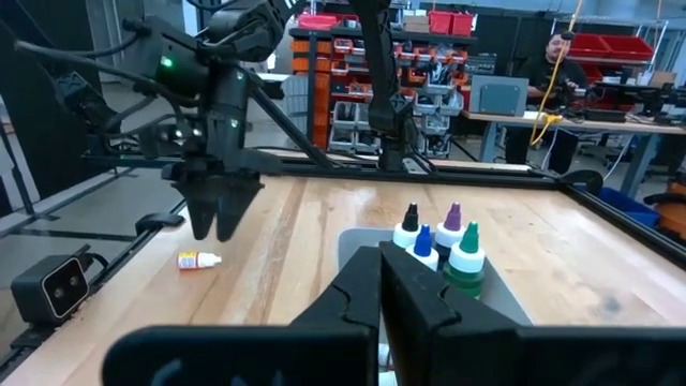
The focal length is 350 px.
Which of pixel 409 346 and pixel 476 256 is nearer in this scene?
pixel 409 346

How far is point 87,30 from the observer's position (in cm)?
245.3

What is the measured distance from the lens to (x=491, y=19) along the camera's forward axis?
4449 mm

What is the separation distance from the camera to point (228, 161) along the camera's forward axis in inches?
14.88

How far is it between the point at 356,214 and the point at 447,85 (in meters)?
1.87

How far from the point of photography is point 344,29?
2.16 meters

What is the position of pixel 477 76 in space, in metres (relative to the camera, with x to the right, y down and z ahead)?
(0.839, -0.745, 2.192)

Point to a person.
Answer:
(555, 50)

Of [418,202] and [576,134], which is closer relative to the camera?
[418,202]

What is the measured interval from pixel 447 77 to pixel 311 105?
0.99 meters

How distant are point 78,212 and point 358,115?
1958 mm

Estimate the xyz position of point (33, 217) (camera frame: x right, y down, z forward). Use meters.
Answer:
(-1.943, 0.143, 2.146)

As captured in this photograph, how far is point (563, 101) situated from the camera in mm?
2557

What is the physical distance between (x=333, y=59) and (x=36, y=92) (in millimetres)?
1931

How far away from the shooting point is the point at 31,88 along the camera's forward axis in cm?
217.9

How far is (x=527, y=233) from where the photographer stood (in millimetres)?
550

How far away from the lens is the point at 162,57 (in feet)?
1.12
